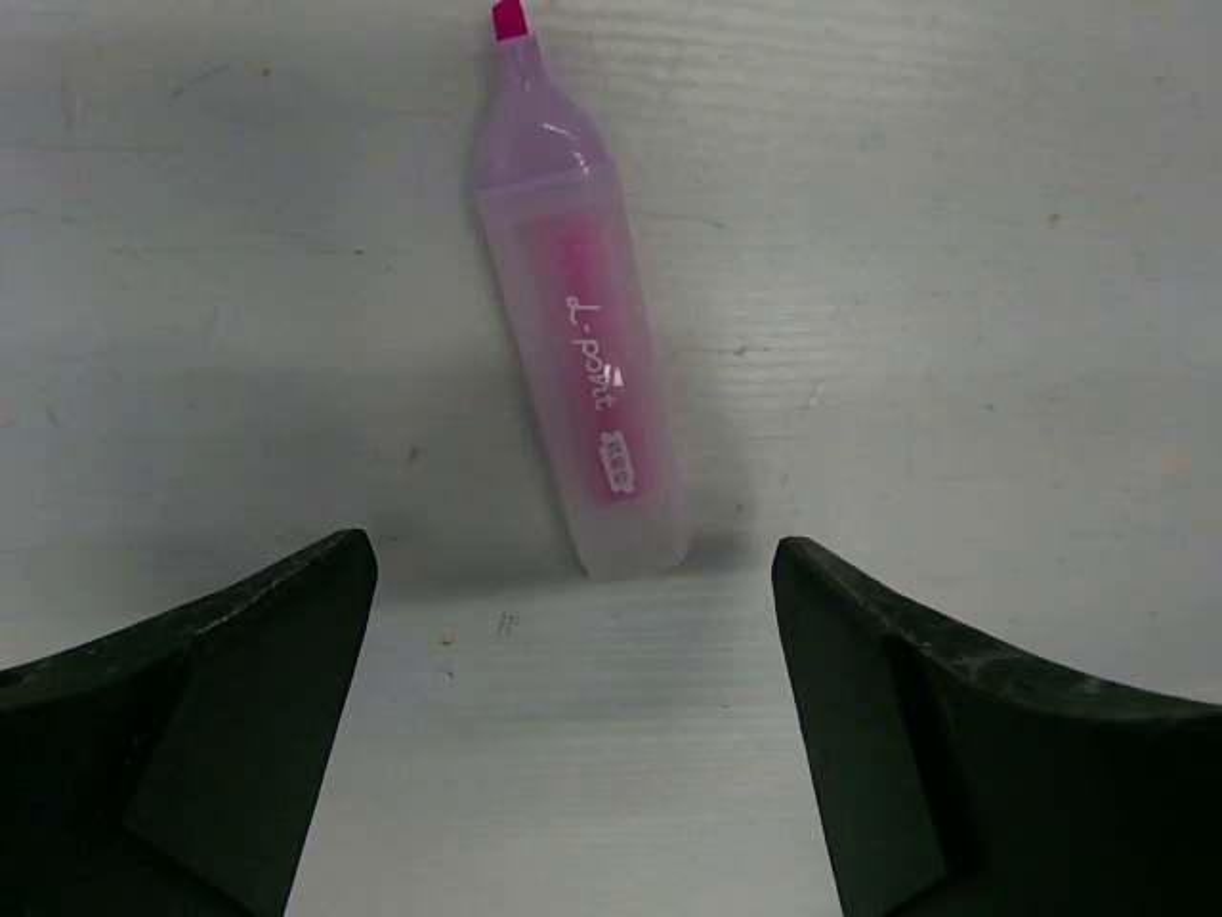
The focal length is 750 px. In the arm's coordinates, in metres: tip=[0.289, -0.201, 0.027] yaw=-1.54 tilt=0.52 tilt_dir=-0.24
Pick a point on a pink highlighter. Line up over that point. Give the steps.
Pink highlighter: pixel (554, 214)
Going straight down, the gripper lands at: (567, 539)
Error right in the picture ≈ -0.002 m
Error up in the picture ≈ 0.064 m
Picture right, in the arm's axes = (cos(yaw), sin(yaw)) = (cos(-1.54), sin(-1.54)) = (0.031, -1.000)
Picture up, in the arm's axes = (-sin(yaw), cos(yaw)) = (1.000, 0.031)
Move = error right × picture right + error up × picture up = -0.002 × (0.031, -1.000) + 0.064 × (1.000, 0.031) = (0.064, 0.004) m
New position = tip + move = (0.289, -0.201) + (0.064, 0.004) = (0.353, -0.197) m
Distance to move = √(0.064² + 0.004²) = 0.064 m
Lined up already (within 0.02 m)? 0.064 ≥ 0.02, so no
